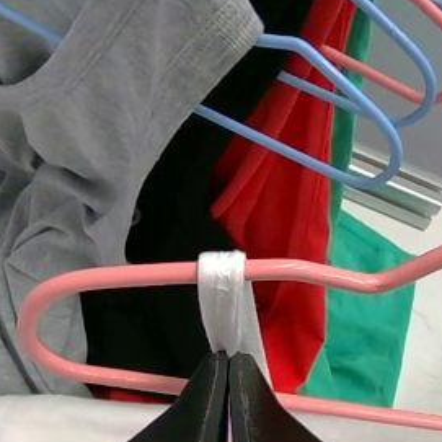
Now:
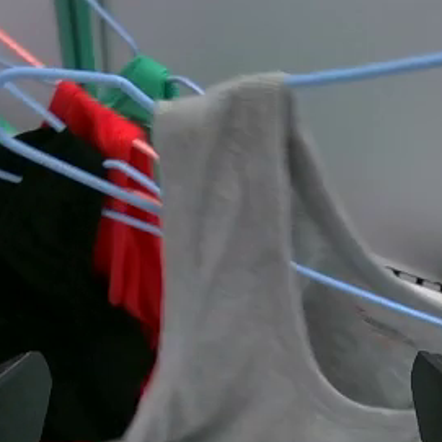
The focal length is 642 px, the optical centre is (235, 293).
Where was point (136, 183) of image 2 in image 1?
[346, 30]
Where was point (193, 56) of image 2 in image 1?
out of view
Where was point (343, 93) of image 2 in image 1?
out of view
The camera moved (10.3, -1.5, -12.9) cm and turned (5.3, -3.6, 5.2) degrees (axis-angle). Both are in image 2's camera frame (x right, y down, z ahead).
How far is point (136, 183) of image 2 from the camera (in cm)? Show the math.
Match in image 1: (346, 30)
Lens distortion: small
With the camera's turn undone = (346, 30) rotated by (-5.3, 3.6, -5.2) degrees = (362, 84)
Disparity in x = 362 - 136 = 226 px
Pixels from centre = 362 - 235 = 127 px
Depth = (focal length * move right - pixels from centre * move ahead) / disparity = (642 * 10.3 - 127 * (-12.9)) / 226 = (6612.6 - (-1638.3)) / 226 = 8250.9 / 226 = 36.5 cm
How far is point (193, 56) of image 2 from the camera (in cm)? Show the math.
Match in image 1: out of view, so can't triangulate
Depth ≈ 68.6 cm
